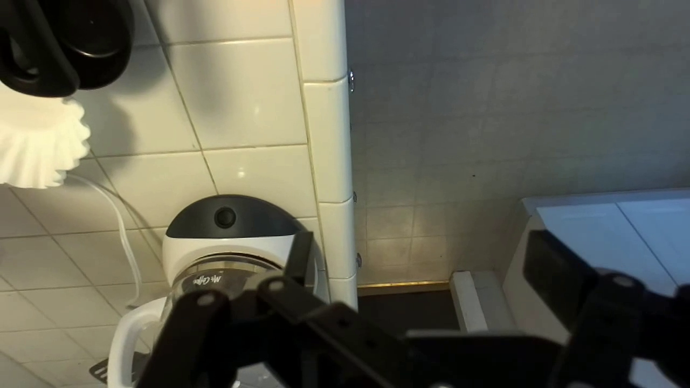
Estimate depth: the spot at (x=442, y=89). [m] Roughly is fine. Digits only.
1.4

how far away is the spot at (x=606, y=262) from the camera in this shot
[m] Roughly is fine. Digits only.
1.5

Estimate how far from the lens the spot at (x=429, y=78) is. [m] Roughly is fine. Digits only.
1.3

Give me the depth of the spot at (x=133, y=144). [m] Roughly is fine. Digits only.
0.4

Is the spot at (x=516, y=270) farther from the camera than the spot at (x=145, y=129), or is it the other way around?
spot at (x=516, y=270)

